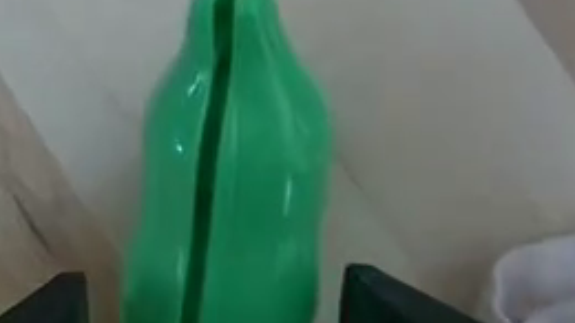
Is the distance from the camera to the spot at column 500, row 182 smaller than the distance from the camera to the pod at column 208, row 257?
No.
